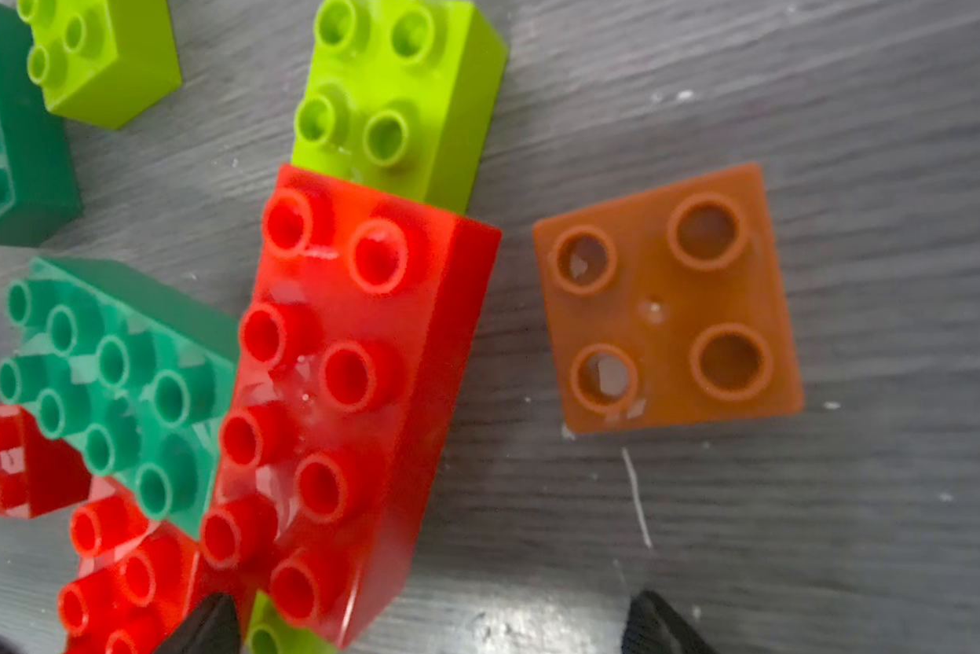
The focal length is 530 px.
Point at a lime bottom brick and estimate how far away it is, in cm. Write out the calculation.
Location: (408, 54)
Edges: (311, 67), (491, 115)
Size in the image = √((491 − 311)² + (115 − 67)²) = 186 px
Real size ≈ 3.5 cm
Distance from the camera = focal length × real size / size in the image = 530 × 3.5 / 186 = 10.0 cm
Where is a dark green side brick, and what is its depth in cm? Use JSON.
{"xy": [0, 149], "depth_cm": 16.0}
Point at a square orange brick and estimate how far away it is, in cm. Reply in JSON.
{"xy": [670, 329], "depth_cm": 7.6}
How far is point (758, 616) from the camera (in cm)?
8.9
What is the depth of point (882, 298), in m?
0.080
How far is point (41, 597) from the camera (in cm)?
19.3
